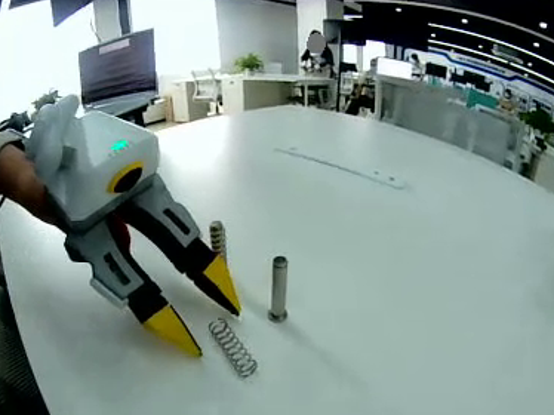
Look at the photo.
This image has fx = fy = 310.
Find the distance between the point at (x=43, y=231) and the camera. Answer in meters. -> ~0.388m.
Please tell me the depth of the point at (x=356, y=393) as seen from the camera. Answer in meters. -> ~0.191m.
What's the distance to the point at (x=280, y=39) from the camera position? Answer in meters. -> ~4.718m.
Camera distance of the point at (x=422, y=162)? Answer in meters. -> ~0.706m.
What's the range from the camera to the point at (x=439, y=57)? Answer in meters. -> ~3.899m.
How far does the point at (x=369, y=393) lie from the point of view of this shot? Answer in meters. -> ~0.190m.
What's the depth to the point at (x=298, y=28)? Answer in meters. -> ~4.816m.
